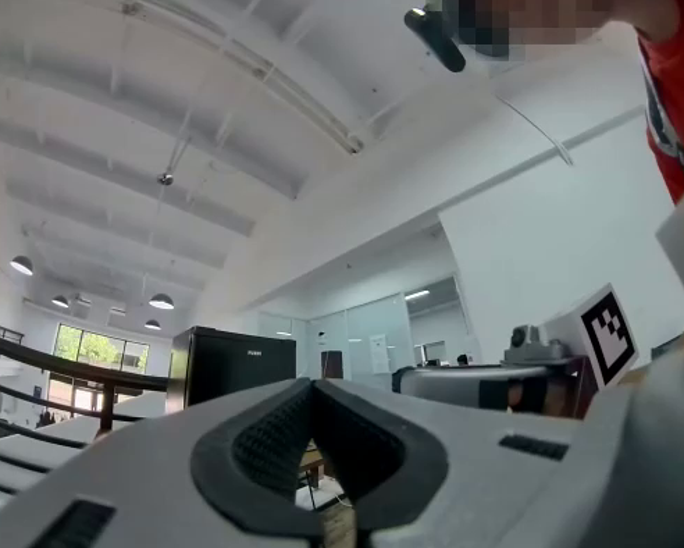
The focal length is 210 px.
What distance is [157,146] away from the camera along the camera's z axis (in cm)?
206.8

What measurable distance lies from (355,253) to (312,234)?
0.724m

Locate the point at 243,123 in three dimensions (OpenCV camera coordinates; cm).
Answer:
(-116.4, -191.5, 213.8)

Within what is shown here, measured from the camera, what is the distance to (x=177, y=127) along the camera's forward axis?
6.099 feet

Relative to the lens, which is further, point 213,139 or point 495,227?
point 213,139

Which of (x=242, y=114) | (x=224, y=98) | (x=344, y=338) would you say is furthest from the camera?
(x=344, y=338)

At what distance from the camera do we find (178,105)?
167.4cm

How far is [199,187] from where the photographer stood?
287.8 cm

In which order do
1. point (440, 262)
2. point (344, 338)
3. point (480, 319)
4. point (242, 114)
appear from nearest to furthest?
1. point (480, 319)
2. point (242, 114)
3. point (440, 262)
4. point (344, 338)

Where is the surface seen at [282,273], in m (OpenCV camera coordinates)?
(-0.801, -0.012, 2.783)

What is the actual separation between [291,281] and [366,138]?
199.3 cm

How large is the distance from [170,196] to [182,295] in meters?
3.895

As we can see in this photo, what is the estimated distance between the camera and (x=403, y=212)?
5.869ft

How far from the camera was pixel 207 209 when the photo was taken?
11.119 ft

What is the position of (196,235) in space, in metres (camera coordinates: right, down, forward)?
(-3.127, -0.867, 3.896)

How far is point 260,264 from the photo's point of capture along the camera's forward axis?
10.882 feet

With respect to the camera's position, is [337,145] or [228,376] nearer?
[228,376]

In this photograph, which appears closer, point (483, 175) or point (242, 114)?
point (483, 175)

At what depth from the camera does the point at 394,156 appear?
2050 millimetres

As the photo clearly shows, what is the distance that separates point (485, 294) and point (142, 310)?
8.332 m

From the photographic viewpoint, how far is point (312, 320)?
5144 millimetres

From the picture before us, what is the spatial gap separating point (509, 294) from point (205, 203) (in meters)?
4.333

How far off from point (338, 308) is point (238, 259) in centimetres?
247.1
